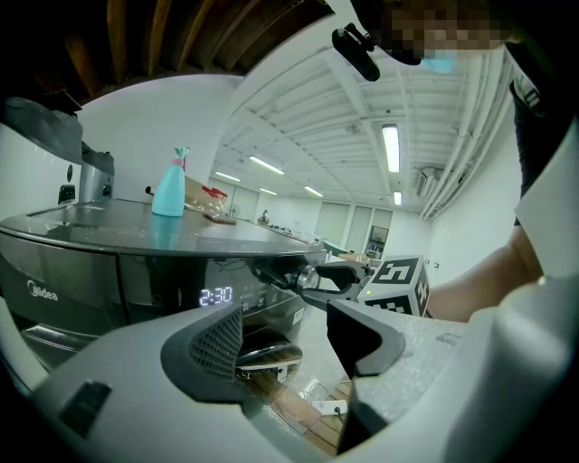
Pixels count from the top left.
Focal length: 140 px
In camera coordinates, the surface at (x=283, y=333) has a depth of 26 centimetres.
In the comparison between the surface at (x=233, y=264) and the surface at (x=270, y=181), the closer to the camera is the surface at (x=233, y=264).
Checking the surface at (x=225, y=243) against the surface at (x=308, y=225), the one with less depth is the surface at (x=225, y=243).
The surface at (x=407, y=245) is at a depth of 388 centimetres.
